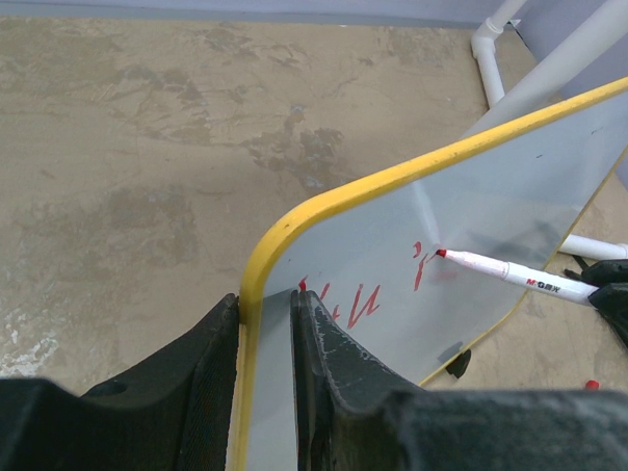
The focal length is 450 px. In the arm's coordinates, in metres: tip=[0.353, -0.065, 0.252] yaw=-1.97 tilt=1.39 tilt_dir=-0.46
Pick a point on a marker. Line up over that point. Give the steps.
Marker: pixel (544, 283)
Going straight down, the gripper lands at: (271, 298)
Error right in the image: about 0.135 m
Error up in the image: about 0.029 m
Image right, in the arm's axes = (cos(yaw), sin(yaw)) = (cos(-1.97), sin(-1.97)) = (-0.389, -0.921)
Image up, in the arm's axes = (-sin(yaw), cos(yaw)) = (0.921, -0.389)
Move = error right * image right + error up * image up = 0.135 * (-0.389, -0.921) + 0.029 * (0.921, -0.389) = (-0.026, -0.136) m
Goal = tip + move = (0.353, -0.065) + (-0.026, -0.136) = (0.327, -0.201) m
Distance to move = sqrt((-0.026)^2 + (-0.136)^2) = 0.138 m
Lined up to begin with (within 0.02 m)? 0.138 >= 0.02, so no
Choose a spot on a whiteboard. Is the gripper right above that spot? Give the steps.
Whiteboard: pixel (489, 198)
Going straight down, the gripper lands at: (271, 298)
Error right in the image: about 0.109 m
Error up in the image: about 0.066 m
Image right, in the arm's axes = (cos(yaw), sin(yaw)) = (cos(-1.97), sin(-1.97)) = (-0.389, -0.921)
Image up, in the arm's axes = (-sin(yaw), cos(yaw)) = (0.921, -0.389)
Move = error right * image right + error up * image up = 0.109 * (-0.389, -0.921) + 0.066 * (0.921, -0.389) = (0.018, -0.126) m
Goal = tip + move = (0.353, -0.065) + (0.018, -0.126) = (0.371, -0.191) m
Distance to move = sqrt(0.018^2 + (-0.126)^2) = 0.127 m
Lined up (within 0.02 m)? 0.127 >= 0.02, so no
